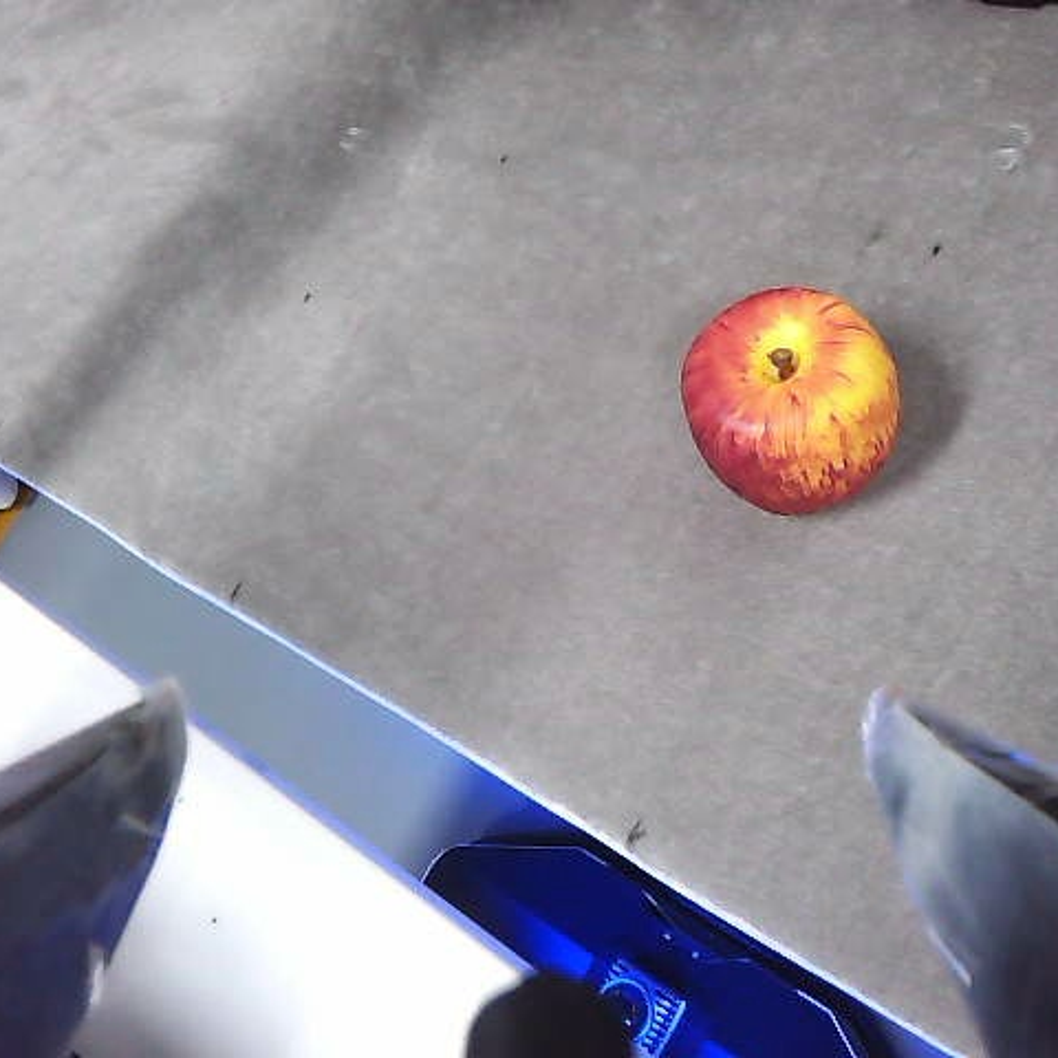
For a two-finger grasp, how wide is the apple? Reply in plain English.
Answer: Approximately 2.9 inches.
